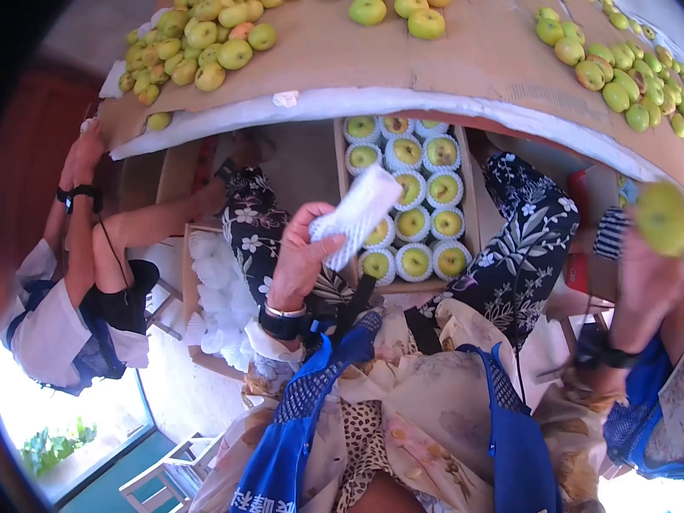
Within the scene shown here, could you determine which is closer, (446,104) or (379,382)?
(379,382)

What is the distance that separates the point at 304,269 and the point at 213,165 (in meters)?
0.797

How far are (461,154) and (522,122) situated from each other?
0.206 metres

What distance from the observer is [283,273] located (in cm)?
30.7

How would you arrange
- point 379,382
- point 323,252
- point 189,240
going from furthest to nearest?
1. point 189,240
2. point 323,252
3. point 379,382

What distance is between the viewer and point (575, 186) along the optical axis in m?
0.551

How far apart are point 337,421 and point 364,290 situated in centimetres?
32.0

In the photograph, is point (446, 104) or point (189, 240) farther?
point (189, 240)

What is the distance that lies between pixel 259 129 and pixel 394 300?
2.366 feet

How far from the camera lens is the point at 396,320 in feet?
1.234

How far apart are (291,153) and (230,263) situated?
1.287 feet

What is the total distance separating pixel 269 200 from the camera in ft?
1.823

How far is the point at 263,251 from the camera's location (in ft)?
1.549

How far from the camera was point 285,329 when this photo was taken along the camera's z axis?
0.323 meters

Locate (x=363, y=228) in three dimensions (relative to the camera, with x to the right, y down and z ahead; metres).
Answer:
(0.024, -0.032, 0.296)

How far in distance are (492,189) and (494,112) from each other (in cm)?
26.1

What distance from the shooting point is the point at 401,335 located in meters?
0.330

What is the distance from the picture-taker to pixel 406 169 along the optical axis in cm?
52.0

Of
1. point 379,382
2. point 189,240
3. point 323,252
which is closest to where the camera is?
point 379,382

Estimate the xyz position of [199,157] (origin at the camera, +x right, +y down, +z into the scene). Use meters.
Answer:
(-0.490, -0.333, 0.747)

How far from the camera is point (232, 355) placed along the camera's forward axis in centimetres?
58.4

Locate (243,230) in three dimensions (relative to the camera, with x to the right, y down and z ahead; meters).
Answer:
(-0.189, -0.049, 0.478)
